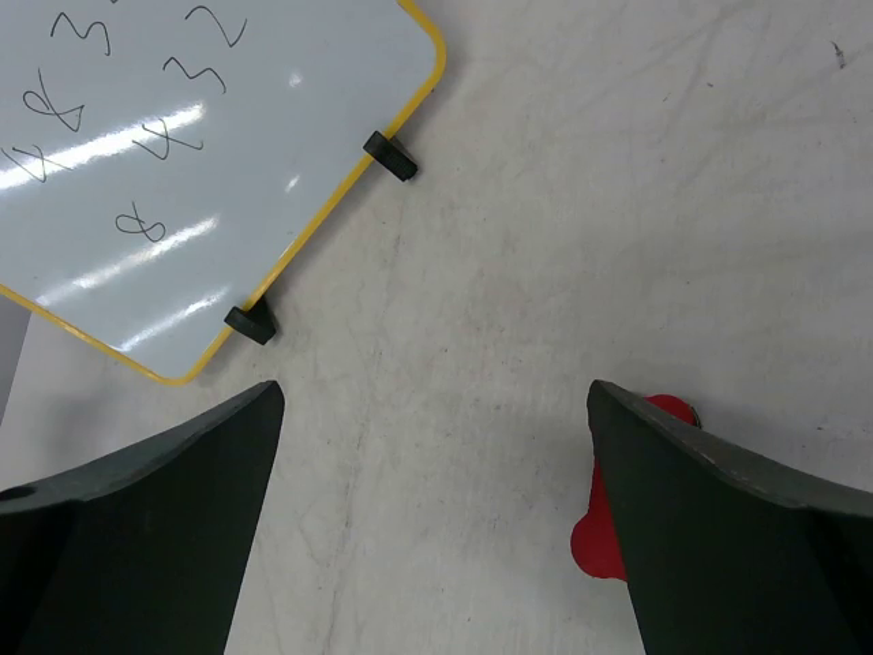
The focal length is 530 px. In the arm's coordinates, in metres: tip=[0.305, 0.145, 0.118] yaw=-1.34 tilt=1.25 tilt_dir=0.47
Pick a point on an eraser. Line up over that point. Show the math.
Eraser: at (598, 546)
Where the gripper would land: (576, 432)
Gap right in the picture ≈ 0.013 m
Gap up in the picture ≈ -0.045 m
Picture right, in the arm's axes = (cos(yaw), sin(yaw)) = (cos(-1.34), sin(-1.34)) = (0.229, -0.973)
Picture up, in the arm's axes = (-sin(yaw), cos(yaw)) = (0.973, 0.229)
Move = gap right · picture right + gap up · picture up = 0.013 · (0.229, -0.973) + (-0.045) · (0.973, 0.229) = (-0.041, -0.023) m
New position = tip + move = (0.305, 0.145) + (-0.041, -0.023) = (0.264, 0.122) m
Distance to move = √((-0.041)² + (-0.023)²) = 0.047 m
Lined up before the move (within 0.02 m)? 0.047 ≥ 0.02, so no
